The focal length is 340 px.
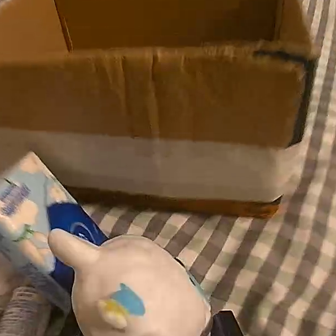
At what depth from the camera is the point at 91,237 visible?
0.173 m

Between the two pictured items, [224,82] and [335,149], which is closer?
[224,82]

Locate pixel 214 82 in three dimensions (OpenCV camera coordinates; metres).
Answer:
(0.018, -0.034, 0.132)

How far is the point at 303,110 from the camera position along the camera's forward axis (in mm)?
136

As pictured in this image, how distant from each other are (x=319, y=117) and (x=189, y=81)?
16.3 cm

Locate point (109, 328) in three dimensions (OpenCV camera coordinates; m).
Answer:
(-0.015, 0.041, 0.080)

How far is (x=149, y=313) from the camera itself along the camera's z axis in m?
0.083

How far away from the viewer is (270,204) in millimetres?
185

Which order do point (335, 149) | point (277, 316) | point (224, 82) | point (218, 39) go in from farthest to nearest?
point (218, 39), point (335, 149), point (277, 316), point (224, 82)

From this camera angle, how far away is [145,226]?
196mm

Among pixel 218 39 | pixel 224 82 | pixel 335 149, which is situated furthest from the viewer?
pixel 218 39

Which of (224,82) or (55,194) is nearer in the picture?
(224,82)

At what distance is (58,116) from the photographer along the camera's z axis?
0.158 metres

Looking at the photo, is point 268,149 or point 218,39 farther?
point 218,39

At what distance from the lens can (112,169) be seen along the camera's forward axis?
0.590 feet

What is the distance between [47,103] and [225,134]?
0.084 meters

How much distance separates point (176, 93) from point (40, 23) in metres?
0.207

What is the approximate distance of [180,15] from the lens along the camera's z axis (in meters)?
0.285

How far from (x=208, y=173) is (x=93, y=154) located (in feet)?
0.195

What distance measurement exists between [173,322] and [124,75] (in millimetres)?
97

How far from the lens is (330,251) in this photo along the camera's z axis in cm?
17.3

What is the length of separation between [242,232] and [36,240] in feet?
0.367

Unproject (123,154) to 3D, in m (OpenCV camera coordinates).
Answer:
(-0.022, -0.007, 0.170)
